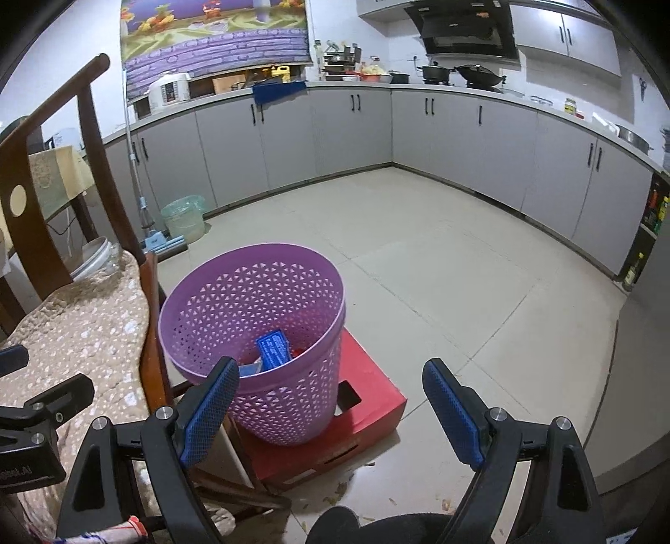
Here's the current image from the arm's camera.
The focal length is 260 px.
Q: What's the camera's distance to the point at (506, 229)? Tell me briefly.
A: Looks like 120.6 centimetres.
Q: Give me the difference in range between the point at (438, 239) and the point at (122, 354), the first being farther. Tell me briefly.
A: 94.8 centimetres more distance.
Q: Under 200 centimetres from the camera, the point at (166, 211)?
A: yes
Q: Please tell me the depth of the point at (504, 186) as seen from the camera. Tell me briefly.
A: Close to 129.5 centimetres.
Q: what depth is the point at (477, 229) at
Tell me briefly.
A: I'd estimate 120.2 centimetres.
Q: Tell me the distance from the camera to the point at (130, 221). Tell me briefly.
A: It's about 117.1 centimetres away.
